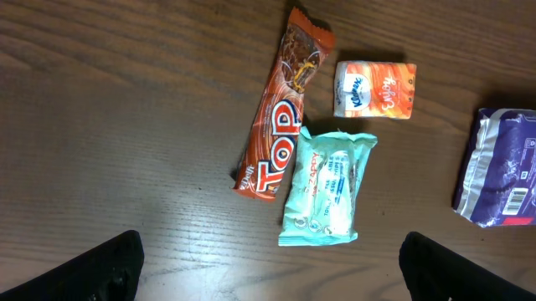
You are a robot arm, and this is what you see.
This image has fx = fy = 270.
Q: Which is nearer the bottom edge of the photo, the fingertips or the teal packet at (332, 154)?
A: the fingertips
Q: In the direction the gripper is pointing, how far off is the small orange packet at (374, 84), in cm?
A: 17.7 centimeters
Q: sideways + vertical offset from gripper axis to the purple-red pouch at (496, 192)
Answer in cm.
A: 24.6 centimeters to the right, then 9.6 centimeters down
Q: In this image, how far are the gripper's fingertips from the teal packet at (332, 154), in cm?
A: 17.3 centimeters
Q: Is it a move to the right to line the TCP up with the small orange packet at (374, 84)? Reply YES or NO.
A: YES
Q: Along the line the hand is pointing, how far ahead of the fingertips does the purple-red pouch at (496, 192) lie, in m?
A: 0.172 meters
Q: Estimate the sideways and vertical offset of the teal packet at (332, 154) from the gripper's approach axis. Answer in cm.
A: 5.9 centimeters to the right, then 4.2 centimeters down
